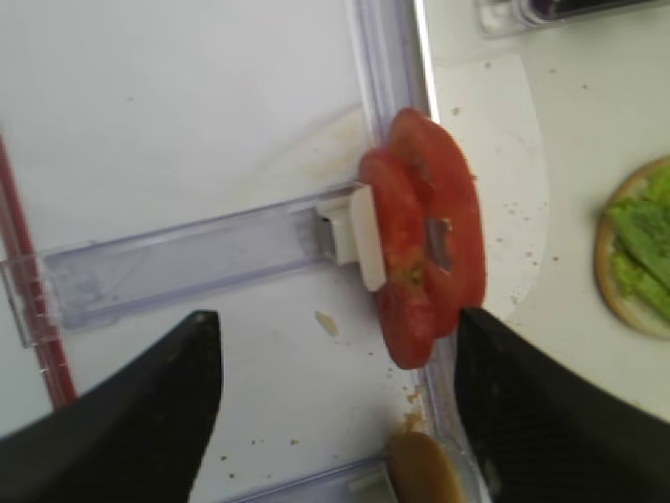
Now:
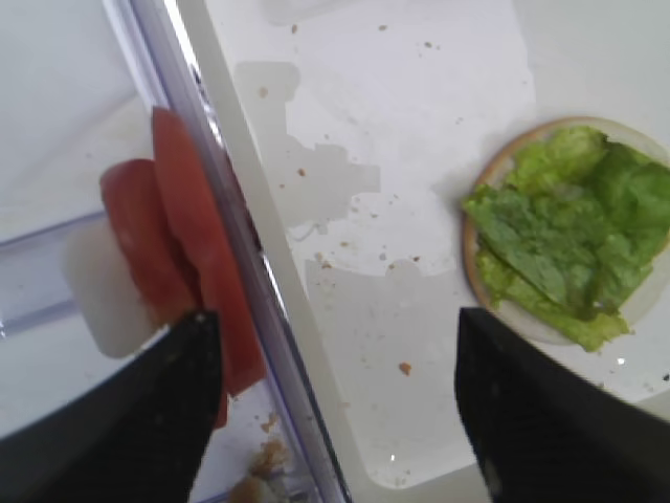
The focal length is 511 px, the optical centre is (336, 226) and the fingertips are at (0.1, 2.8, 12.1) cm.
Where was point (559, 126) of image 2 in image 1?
out of view
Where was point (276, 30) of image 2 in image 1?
[474, 66]
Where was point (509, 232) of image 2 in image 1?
[644, 236]
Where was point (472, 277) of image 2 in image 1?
[603, 276]
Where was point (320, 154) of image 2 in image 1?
[492, 164]
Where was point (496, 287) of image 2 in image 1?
[628, 284]
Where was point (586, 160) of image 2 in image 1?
out of view
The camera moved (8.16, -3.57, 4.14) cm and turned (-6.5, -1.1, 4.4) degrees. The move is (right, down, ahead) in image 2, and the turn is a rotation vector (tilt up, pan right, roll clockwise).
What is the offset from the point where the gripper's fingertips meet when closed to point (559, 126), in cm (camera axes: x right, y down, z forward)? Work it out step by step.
Same point in image 1: out of view, so can't triangulate
Estimated depth ≈ 20.0 cm
Right of the camera = (x − centre x) × depth ÷ focal length = (559 − 336) × 20.0 ÷ 511 = 8.7 cm
Down from the camera = (y − centre y) × depth ÷ focal length = (126 − 226) × 20.0 ÷ 511 = -3.9 cm
Offset = (right, down, depth) − fingertips = (8.7, -3.9, 20.0) − (0.1, 2.8, 12.1) = (8.6, -6.7, 7.9) cm
Between the fingers? no
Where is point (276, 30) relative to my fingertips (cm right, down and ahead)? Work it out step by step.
Same point in image 1: (474, 66)
Lens distortion: small
Without the rotation = (474, 66) rotated by (6.5, 1.1, -4.4) degrees = (475, -13)
Parallax in x = 475 − 276 = 199 px
Pixels from centre = 475 − 336 = 139 px
Depth = (focal length × move right − pixels from centre × move ahead) ÷ parallax = (511 × 8.16 − 139 × 4.14) ÷ 199 = (4169.76 − 575.46) ÷ 199 = 3594.3 ÷ 199 = 18.1 cm
Right of the camera = (x − centre x) × depth ÷ focal length = (276 − 336) × 18.1 ÷ 511 = -2.1 cm
Down from the camera = (y − centre y) × depth ÷ focal length = (30 − 226) × 18.1 ÷ 511 = -6.9 cm
Offset = (right, down, depth) − fingertips = (-2.1, -6.9, 18.1) − (0.1, 2.8, 12.1) = (-2.2, -9.7, 6.0) cm
Between the fingers? no
